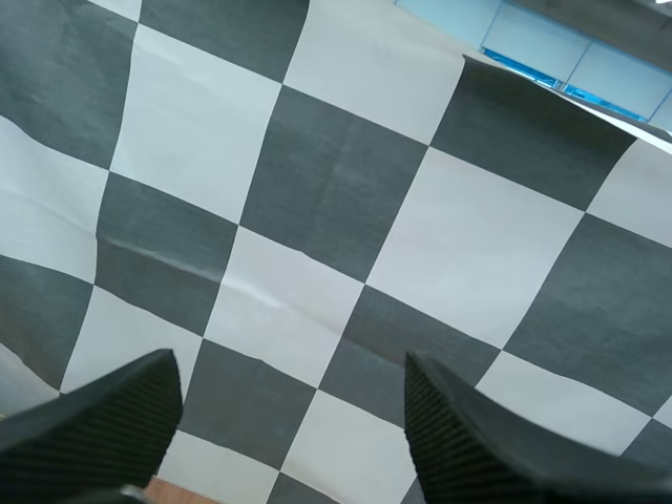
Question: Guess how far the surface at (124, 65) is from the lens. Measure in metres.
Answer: 0.418m

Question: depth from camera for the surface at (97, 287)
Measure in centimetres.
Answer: 51.2cm

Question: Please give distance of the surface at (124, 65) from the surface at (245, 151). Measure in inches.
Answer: 6.0in

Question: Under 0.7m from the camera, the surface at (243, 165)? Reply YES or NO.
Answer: YES

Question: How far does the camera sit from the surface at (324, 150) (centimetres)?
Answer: 41.0cm

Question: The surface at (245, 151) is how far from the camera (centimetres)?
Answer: 42.6cm

